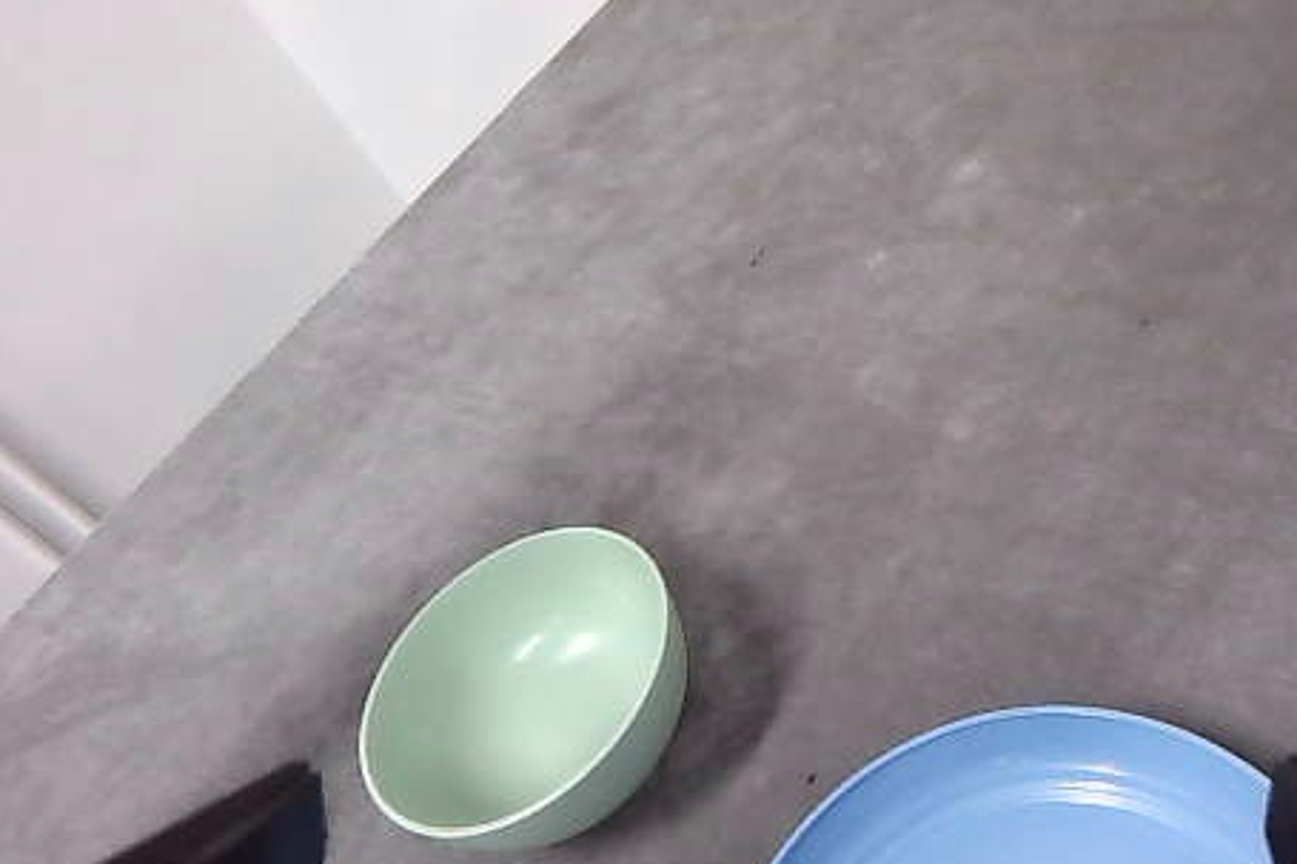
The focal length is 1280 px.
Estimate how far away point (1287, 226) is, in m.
0.553
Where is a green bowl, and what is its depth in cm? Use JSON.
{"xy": [528, 694], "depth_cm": 55.9}
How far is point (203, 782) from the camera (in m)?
0.607
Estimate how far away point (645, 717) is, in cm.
45.8
